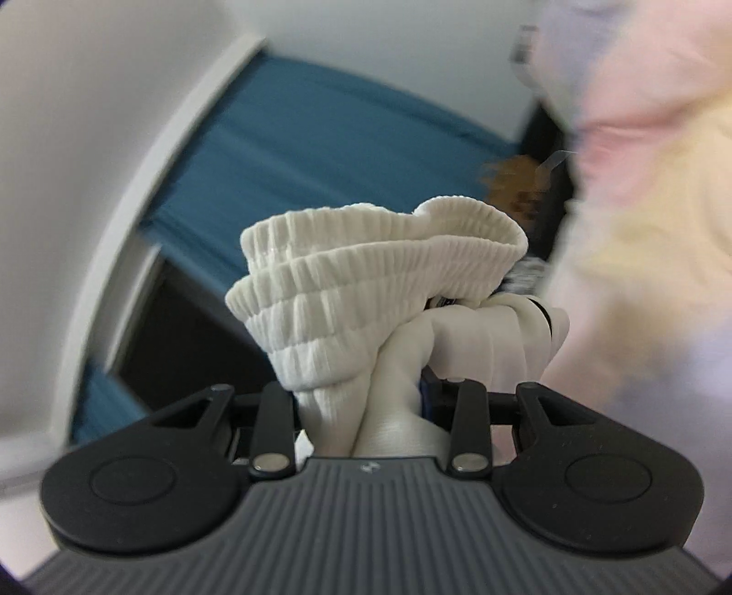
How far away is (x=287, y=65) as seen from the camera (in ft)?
5.517

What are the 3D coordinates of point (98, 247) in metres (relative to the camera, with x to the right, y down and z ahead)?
(-1.760, -0.264, 1.653)

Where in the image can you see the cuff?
[366,284]

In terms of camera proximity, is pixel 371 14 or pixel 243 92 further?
pixel 243 92

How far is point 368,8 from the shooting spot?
1.096 m

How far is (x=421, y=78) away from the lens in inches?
55.31

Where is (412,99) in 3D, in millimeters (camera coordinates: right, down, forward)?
(203, -973, 1548)

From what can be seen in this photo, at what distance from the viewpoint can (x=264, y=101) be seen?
1666 mm

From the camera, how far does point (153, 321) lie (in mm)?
1853

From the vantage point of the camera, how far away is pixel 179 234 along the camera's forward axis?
1.637 meters

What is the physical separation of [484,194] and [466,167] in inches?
6.06

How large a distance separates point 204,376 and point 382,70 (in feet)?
6.408

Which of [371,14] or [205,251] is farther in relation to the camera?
[205,251]

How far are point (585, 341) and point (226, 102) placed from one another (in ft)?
7.043

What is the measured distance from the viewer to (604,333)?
0.291 m

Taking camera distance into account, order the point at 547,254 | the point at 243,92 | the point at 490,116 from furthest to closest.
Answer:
the point at 243,92
the point at 490,116
the point at 547,254

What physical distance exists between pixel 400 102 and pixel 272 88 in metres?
0.762

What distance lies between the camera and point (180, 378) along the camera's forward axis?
70.73 inches
